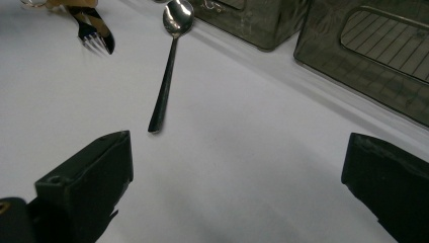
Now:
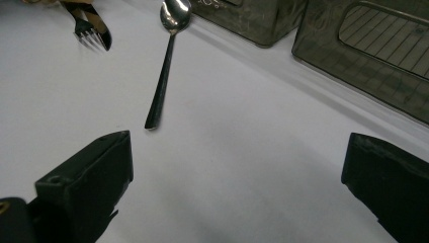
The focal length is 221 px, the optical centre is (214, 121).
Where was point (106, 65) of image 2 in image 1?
[109, 68]
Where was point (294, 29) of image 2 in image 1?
[296, 33]
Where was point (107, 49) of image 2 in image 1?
[110, 52]
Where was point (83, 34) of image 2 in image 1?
[86, 38]
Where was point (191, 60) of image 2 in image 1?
[194, 63]
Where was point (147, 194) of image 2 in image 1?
[150, 197]
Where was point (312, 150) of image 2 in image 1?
[314, 153]
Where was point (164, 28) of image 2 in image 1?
[167, 32]
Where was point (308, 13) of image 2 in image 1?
[309, 18]
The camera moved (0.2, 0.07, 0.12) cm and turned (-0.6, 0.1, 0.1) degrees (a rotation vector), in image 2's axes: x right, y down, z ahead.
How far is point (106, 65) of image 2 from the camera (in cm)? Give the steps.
Match in image 1: (109, 68)
Lens distortion: small
With the camera's turn undone = (109, 68) rotated by (0.6, -0.1, -0.1) degrees = (108, 66)
Disparity in x = 108 − 106 = 2 px, too small to triangulate
Depth by eye ≈ 21.6 cm
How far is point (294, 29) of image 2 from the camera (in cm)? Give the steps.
Match in image 1: (296, 33)
Lens distortion: small
With the camera's turn undone = (296, 33) rotated by (0.6, -0.1, -0.1) degrees = (296, 30)
Disparity in x = 296 − 294 = 2 px, too small to triangulate
Depth by eye ≈ 23.6 cm
